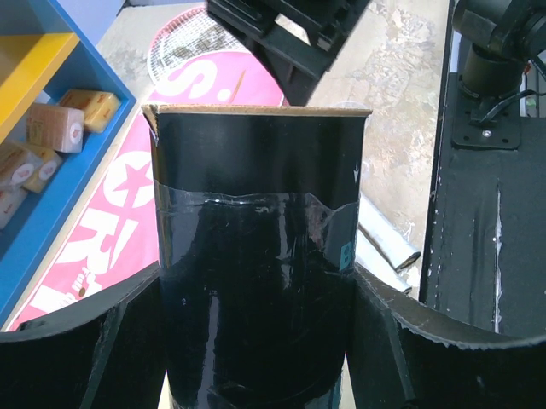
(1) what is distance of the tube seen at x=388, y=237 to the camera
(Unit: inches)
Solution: Around 13.6 in
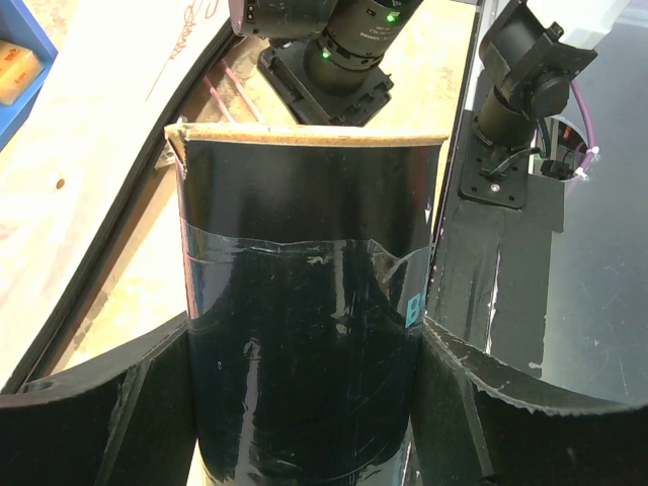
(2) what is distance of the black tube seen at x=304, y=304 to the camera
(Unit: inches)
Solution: Around 3.3 in
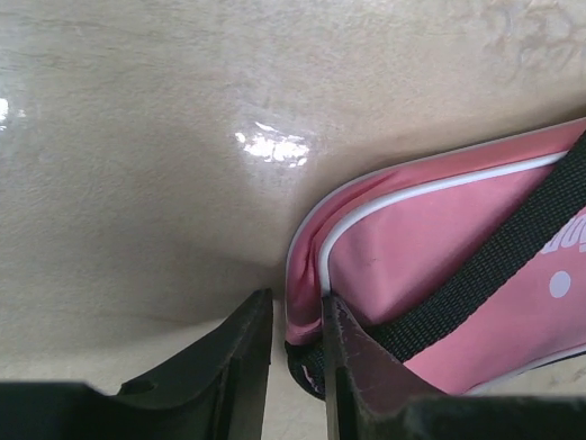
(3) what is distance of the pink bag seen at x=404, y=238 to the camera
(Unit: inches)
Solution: Around 5.3 in
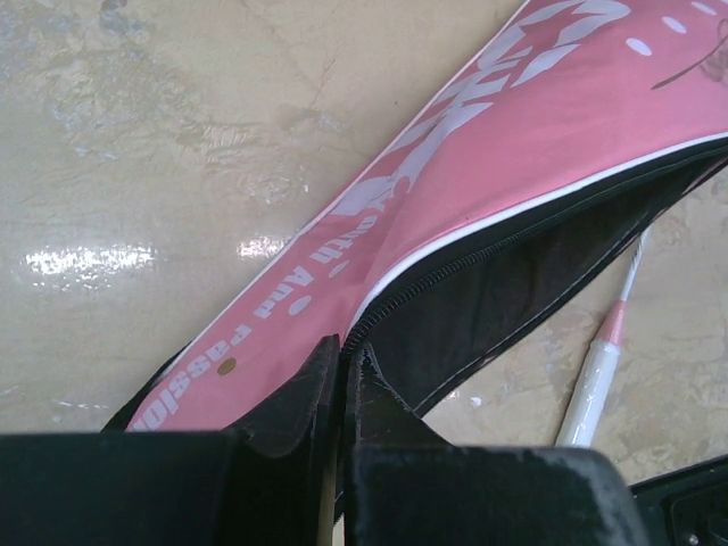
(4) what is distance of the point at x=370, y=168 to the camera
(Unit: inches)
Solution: Around 13.7 in
